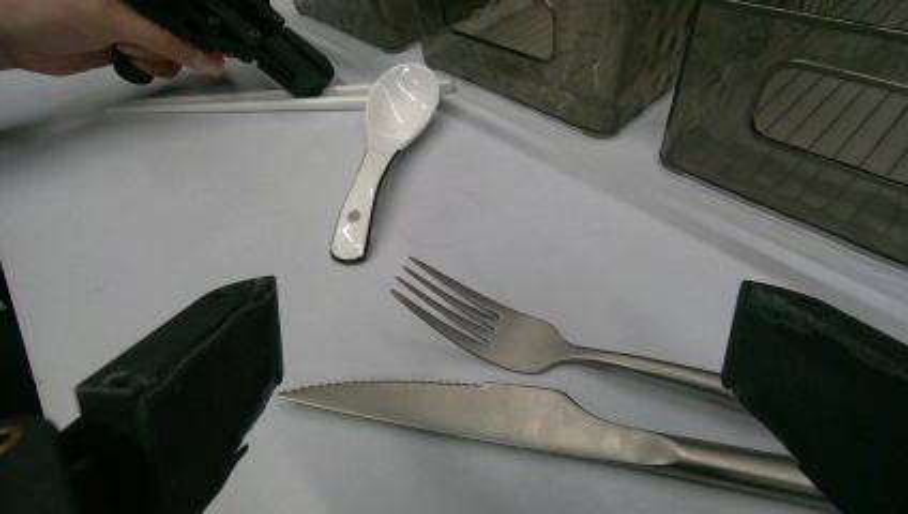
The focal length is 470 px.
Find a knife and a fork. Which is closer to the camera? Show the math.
Knife: at (521, 416), depth ≈ 14.7 cm
Fork: at (508, 337), depth ≈ 16.8 cm
Compare the depths: 14.7 < 16.8
Closer to the camera: knife
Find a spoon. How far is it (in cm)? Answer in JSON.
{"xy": [401, 103], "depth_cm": 26.0}
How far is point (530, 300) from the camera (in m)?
0.18
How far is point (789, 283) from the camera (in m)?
0.17
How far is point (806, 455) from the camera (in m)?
0.07
